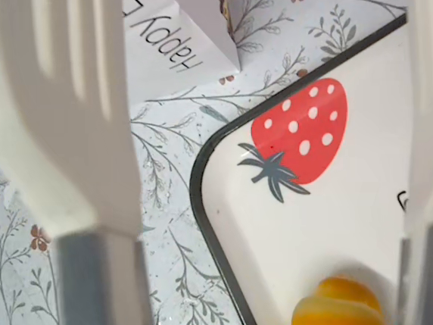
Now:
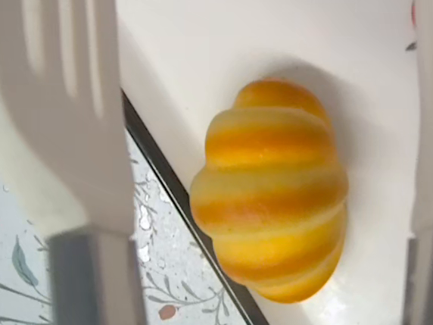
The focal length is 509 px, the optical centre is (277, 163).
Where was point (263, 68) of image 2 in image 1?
[338, 268]
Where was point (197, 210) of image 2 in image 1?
out of view
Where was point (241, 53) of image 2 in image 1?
[320, 253]
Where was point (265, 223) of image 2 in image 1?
out of view
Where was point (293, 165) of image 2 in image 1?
out of view
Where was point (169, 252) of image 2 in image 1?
out of view
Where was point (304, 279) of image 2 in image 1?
out of view
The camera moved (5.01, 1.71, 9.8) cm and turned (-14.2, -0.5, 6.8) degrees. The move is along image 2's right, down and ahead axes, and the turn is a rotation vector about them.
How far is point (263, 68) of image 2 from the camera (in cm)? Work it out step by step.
Match in image 1: (338, 268)
Lens distortion: small, but non-square pixels can throw off triangulation
Depth ~ 24.2 cm
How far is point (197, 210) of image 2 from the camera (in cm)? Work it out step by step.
Match in image 1: out of view, so can't triangulate
Depth ~ 21.0 cm
